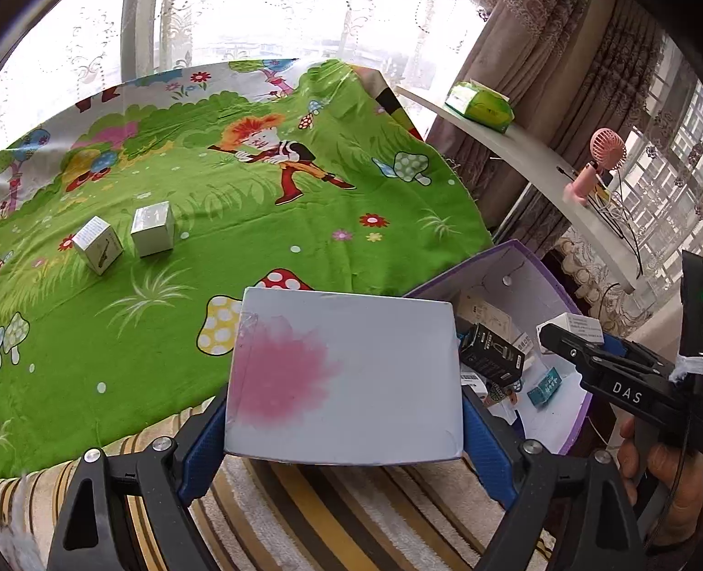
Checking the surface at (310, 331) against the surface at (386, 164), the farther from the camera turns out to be the surface at (386, 164).
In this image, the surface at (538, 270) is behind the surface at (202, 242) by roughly 11.3 cm.
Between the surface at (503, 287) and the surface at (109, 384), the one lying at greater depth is the surface at (503, 287).
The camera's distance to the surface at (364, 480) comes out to 10.4 cm.
